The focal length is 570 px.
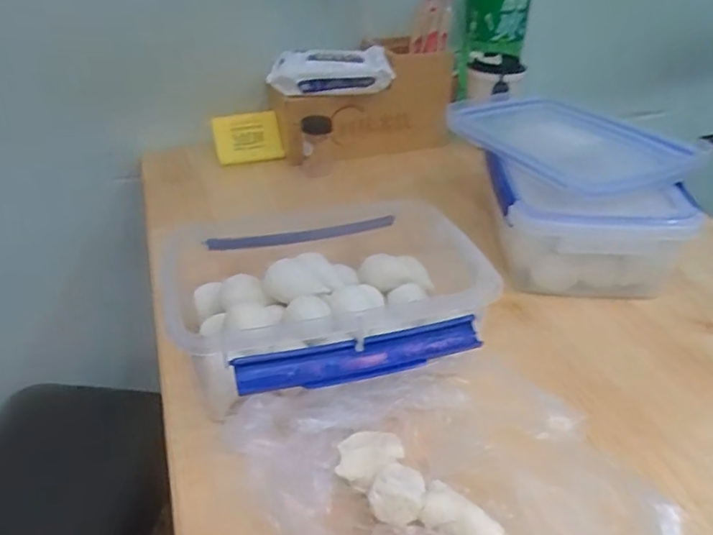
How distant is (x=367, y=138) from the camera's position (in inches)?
33.69

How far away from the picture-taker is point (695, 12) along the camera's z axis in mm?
1122

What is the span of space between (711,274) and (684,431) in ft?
0.746

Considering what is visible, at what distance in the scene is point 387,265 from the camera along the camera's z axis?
539 millimetres

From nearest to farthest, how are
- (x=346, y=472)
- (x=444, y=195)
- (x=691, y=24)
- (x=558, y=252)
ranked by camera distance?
(x=346, y=472) → (x=558, y=252) → (x=444, y=195) → (x=691, y=24)

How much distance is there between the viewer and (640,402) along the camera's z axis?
0.456 m

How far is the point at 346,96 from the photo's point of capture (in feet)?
2.652

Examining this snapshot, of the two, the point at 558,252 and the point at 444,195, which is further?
the point at 444,195

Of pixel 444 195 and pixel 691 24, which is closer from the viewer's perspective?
pixel 444 195

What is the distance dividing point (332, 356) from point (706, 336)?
0.368m

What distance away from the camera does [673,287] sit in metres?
0.580

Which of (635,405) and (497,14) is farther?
(497,14)

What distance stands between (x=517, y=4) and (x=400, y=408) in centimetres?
70.0

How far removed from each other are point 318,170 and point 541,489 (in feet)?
2.019

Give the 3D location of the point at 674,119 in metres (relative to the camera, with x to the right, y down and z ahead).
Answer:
(0.714, -0.333, 1.278)

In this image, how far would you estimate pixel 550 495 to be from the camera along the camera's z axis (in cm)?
34.1

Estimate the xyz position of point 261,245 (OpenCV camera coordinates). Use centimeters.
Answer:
(-9.0, -2.1, 54.5)

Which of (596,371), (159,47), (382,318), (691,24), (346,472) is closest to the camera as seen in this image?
(346,472)

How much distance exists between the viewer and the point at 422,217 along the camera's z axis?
1.829 ft

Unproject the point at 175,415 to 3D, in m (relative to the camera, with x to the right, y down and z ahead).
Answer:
(-0.138, 0.113, 0.434)

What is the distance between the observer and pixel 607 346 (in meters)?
0.509

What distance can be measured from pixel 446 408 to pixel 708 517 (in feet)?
0.599

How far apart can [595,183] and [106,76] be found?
651mm
